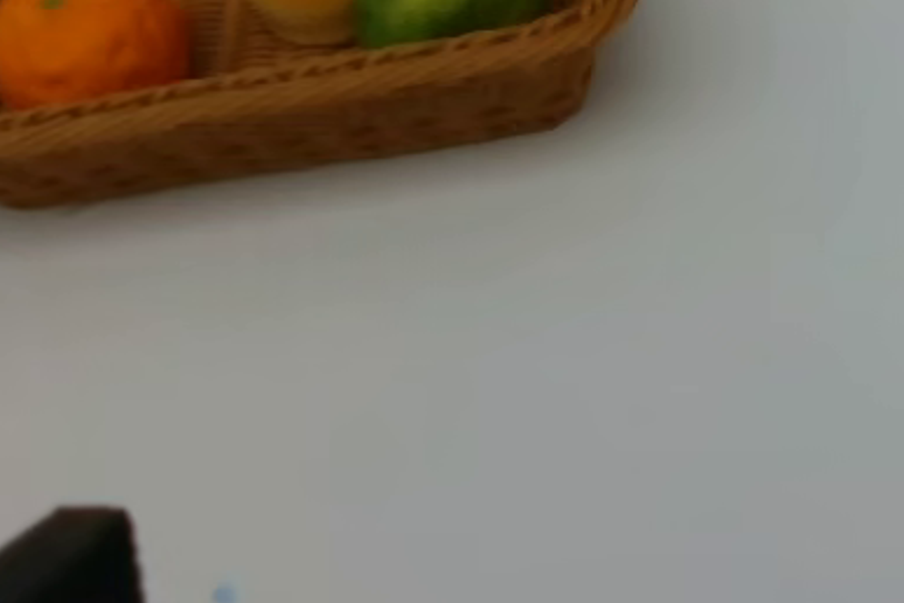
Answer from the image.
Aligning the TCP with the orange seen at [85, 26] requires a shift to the left.
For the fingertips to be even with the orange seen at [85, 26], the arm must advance 0.394 m.
